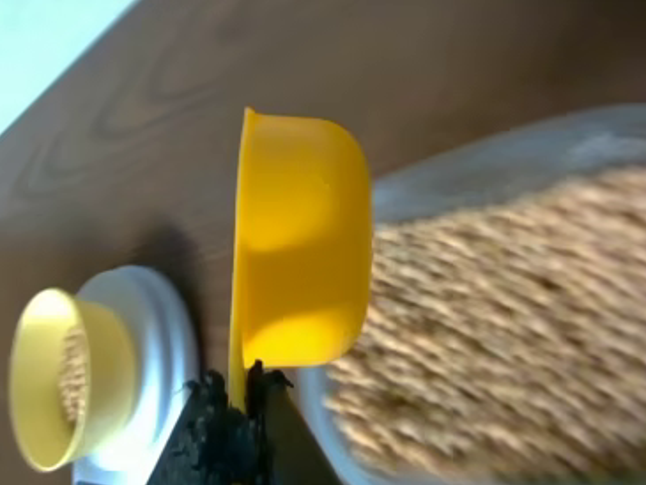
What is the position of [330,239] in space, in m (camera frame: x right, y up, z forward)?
(0.001, 0.001, 0.109)

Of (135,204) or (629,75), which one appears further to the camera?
(135,204)

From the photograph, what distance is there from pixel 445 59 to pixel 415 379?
0.162m

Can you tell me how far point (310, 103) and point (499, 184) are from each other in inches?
6.65

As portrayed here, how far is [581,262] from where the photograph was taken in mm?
207

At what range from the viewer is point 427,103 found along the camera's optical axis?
0.301 m

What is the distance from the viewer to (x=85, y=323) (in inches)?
13.60

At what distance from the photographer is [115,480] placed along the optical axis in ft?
1.325

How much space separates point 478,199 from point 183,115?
28.4 cm

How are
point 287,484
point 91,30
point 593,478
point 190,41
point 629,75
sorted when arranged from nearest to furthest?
point 287,484
point 593,478
point 629,75
point 190,41
point 91,30

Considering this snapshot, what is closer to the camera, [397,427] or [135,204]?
[397,427]

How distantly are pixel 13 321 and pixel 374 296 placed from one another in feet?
1.751

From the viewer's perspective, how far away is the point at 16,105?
650mm

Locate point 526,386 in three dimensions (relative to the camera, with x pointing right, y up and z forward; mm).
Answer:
(67, -48, 209)

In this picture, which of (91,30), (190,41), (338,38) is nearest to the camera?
(338,38)

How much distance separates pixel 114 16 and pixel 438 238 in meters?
0.434

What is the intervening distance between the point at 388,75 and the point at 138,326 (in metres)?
0.223

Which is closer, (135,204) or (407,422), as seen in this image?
(407,422)

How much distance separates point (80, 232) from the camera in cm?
52.9

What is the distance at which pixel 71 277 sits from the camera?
0.530m

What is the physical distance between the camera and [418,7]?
311 millimetres

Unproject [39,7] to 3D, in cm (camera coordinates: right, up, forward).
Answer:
(-26.3, 22.0, 49.2)

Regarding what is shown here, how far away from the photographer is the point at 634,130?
0.177 meters
